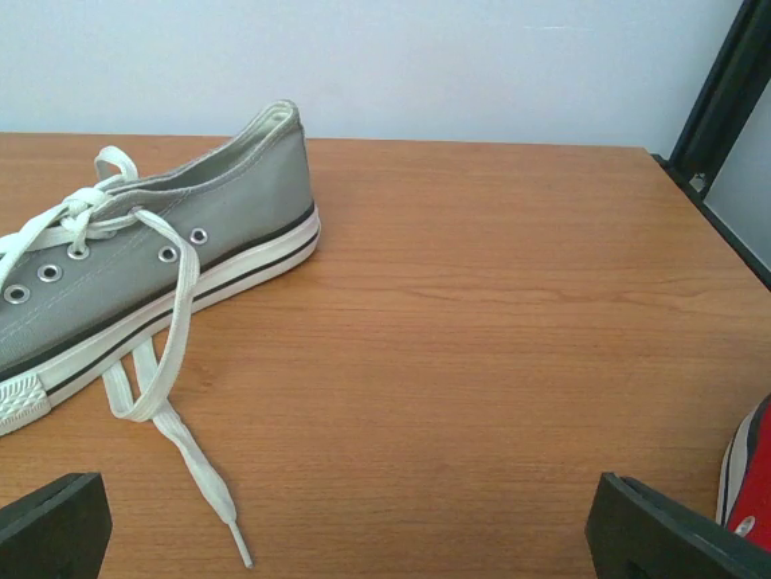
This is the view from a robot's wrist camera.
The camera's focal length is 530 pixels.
Q1. The sneaker near (38, 315) closer than 300 millimeters to the fingertips? (yes/no)
A1. Yes

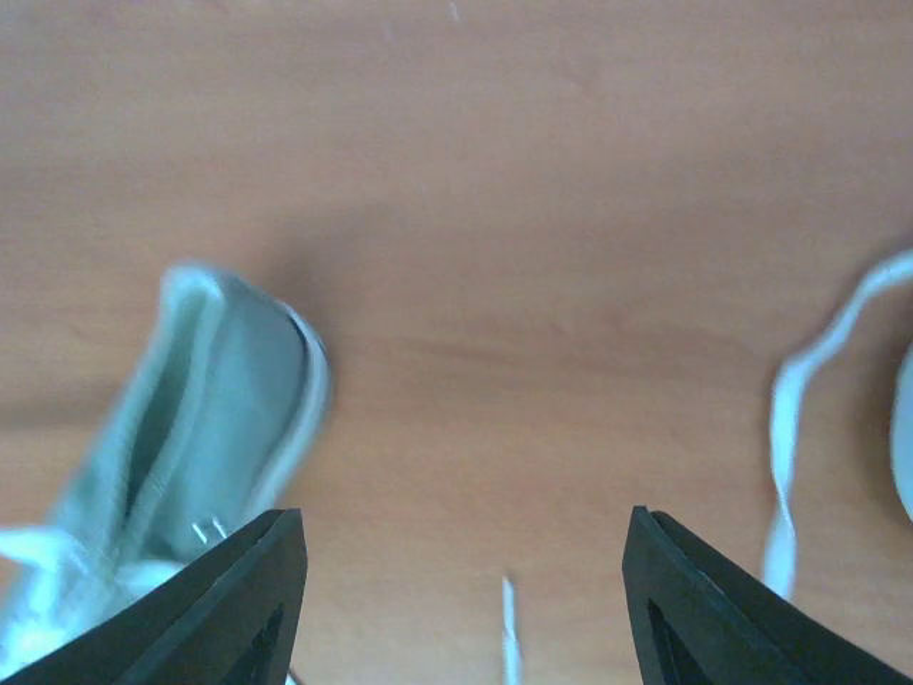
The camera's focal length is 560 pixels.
Q2. The sneaker near (197, 450) closer than 200 millimeters to the fingertips? (yes/no)
A2. Yes

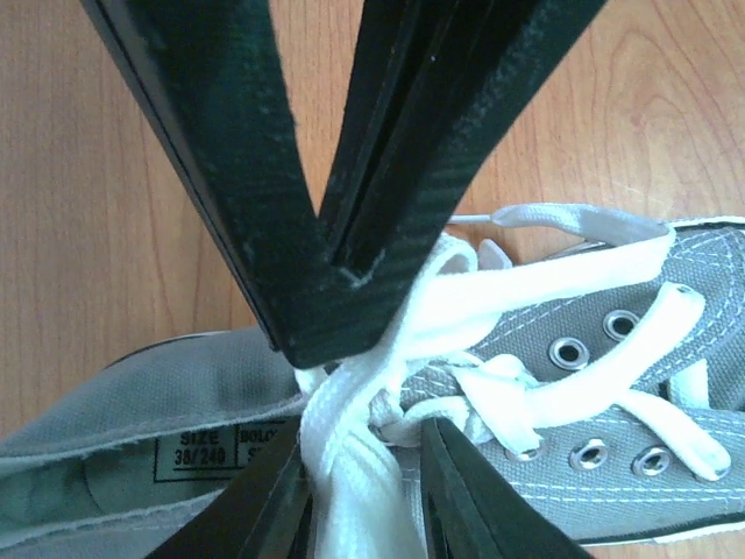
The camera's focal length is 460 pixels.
Q3. The sneaker near (601, 393) closer than 22 millimeters to the fingertips? (yes/no)
A3. No

